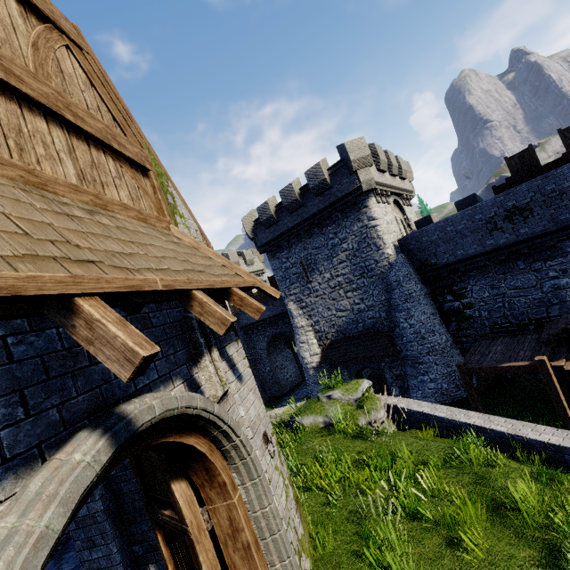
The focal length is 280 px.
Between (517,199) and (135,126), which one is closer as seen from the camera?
(135,126)

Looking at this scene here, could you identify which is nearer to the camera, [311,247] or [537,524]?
[537,524]

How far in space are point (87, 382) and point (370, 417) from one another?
8498mm

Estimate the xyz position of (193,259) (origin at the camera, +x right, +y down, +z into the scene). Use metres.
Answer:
(-1.22, -0.34, 3.82)

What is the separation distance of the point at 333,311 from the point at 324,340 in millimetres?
2626

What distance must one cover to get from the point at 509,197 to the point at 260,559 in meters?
17.6

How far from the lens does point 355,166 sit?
17.4m

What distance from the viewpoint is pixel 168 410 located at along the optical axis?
267cm

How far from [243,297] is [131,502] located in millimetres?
4537

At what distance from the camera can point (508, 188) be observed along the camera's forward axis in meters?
15.0

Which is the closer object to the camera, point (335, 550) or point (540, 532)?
point (540, 532)

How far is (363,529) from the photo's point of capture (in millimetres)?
5125

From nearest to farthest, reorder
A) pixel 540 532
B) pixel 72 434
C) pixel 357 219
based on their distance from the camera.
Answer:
pixel 72 434
pixel 540 532
pixel 357 219

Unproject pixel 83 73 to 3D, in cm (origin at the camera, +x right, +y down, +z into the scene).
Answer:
(-283, -297, 400)

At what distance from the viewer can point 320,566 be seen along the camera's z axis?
4707mm

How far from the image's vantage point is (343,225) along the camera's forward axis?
1945 centimetres

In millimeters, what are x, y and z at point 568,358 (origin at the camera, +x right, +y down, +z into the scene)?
(11353, 2941, 11406)

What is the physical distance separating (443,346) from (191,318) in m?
16.9

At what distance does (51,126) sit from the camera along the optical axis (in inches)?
120

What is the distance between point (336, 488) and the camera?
621 cm

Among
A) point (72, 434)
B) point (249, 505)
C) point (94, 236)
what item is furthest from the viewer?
point (249, 505)

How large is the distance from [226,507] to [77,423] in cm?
254

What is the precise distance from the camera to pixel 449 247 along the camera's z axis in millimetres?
16812
